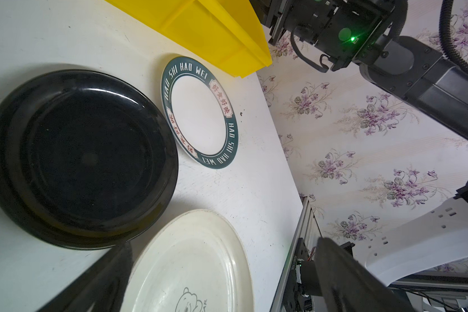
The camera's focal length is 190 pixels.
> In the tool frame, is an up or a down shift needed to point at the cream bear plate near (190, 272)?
It's down.
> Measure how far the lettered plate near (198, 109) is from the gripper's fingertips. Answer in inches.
The lettered plate near (198, 109) is 9.8 inches away.
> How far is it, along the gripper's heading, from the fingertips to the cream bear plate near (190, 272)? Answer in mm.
About 73 millimetres.
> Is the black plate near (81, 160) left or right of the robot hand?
That's left.
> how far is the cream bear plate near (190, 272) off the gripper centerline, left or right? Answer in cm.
Should be 3.9 centimetres left.
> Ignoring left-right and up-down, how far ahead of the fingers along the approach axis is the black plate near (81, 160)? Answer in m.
Around 0.078 metres forward.
